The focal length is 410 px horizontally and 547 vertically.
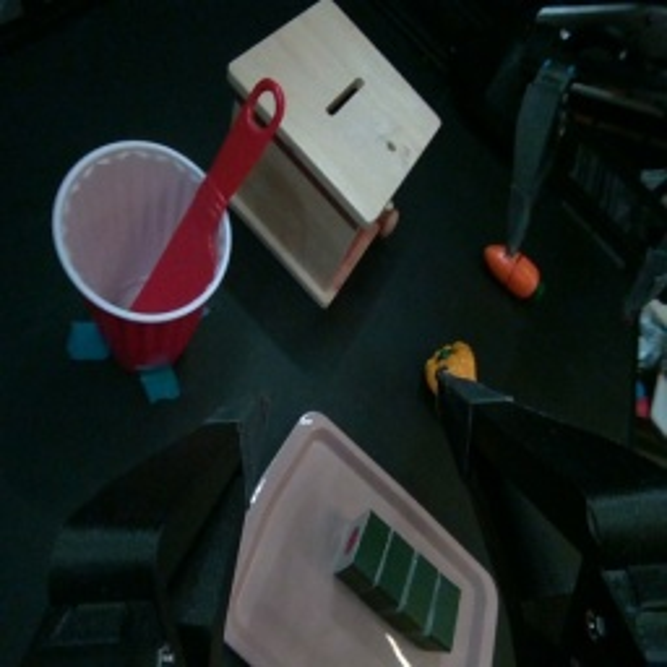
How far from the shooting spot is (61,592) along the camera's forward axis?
69 mm
